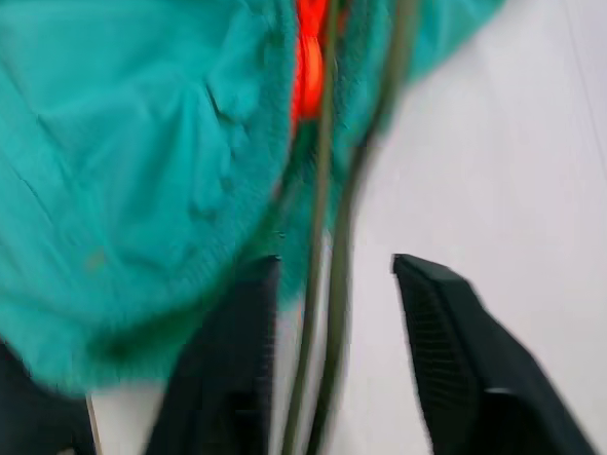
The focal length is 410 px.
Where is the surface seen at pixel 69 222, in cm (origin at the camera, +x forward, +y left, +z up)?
(14.5, 8.5, 0.2)

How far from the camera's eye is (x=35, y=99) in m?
0.148

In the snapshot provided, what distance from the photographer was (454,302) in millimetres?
73

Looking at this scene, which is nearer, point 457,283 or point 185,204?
point 457,283

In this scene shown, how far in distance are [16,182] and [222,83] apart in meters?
0.086

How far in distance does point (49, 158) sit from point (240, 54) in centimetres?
8.3

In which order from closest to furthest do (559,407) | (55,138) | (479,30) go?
1. (559,407)
2. (55,138)
3. (479,30)

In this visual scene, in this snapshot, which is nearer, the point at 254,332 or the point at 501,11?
the point at 254,332

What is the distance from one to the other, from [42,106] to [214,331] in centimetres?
12.9

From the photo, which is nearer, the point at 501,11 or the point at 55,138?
the point at 55,138

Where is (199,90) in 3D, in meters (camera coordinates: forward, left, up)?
(0.158, 0.041, 0.054)

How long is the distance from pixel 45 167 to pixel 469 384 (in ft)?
0.501

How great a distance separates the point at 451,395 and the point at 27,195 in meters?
0.155

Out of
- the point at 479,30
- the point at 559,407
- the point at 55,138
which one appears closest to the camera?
the point at 559,407

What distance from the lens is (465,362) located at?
0.210 ft

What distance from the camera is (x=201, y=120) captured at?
0.510 ft

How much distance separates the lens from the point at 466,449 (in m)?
0.065

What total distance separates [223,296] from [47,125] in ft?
0.377

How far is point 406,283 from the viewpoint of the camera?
0.304 feet

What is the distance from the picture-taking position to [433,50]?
23.6 centimetres

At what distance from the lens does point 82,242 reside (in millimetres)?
146

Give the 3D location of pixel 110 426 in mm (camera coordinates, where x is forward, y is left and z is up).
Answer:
(149, 72, -75)

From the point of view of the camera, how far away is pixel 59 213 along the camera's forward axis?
0.145 m
